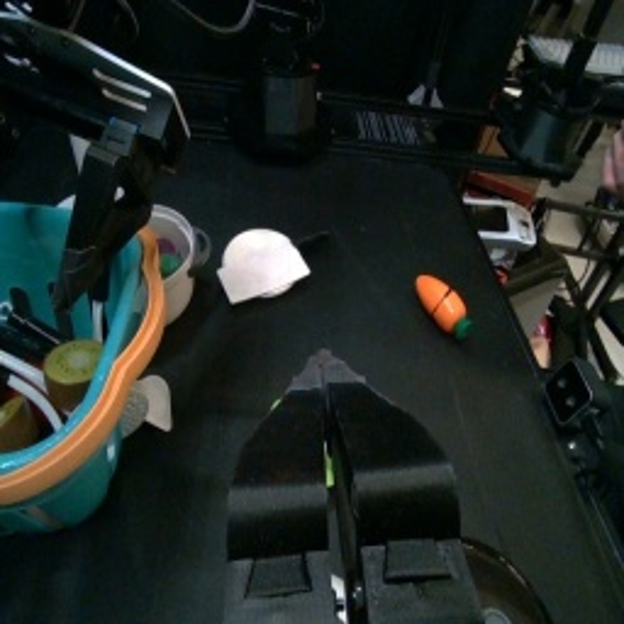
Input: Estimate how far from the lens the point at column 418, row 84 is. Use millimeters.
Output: The z-distance from the camera to the point at column 418, row 84 is 764 mm.
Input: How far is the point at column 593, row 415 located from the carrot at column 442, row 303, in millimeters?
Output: The segment joining the point at column 593, row 415 and the carrot at column 442, row 303 has a length of 163 mm.
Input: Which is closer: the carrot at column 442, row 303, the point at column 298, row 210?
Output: Checking the carrot at column 442, row 303 against the point at column 298, row 210, the one with less depth is the carrot at column 442, row 303.
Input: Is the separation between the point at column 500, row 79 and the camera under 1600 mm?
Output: Yes.
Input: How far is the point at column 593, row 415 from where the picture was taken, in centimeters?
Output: In this image, the depth of the point at column 593, row 415 is roughly 35.8 cm.
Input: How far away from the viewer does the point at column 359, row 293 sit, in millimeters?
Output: From the viewpoint of this photo, the point at column 359, row 293 is 463 mm away.
